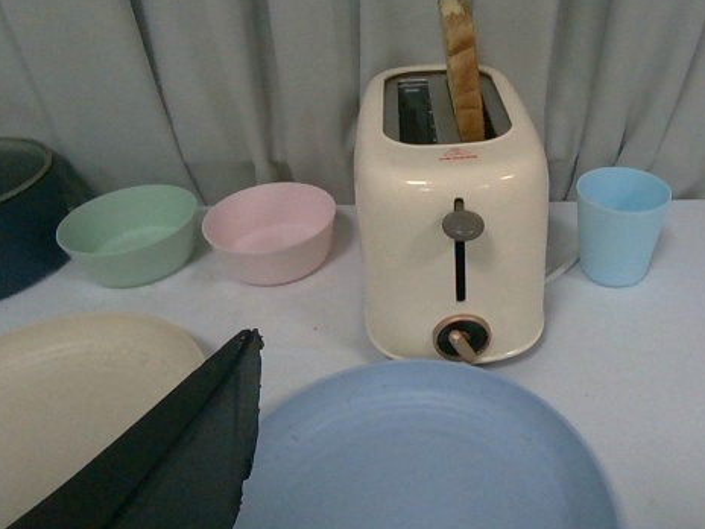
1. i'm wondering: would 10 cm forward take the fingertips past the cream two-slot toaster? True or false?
False
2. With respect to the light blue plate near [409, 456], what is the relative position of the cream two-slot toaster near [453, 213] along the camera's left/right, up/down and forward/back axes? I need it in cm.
Right: 2.7 cm / up: 15.3 cm / back: 1.9 cm
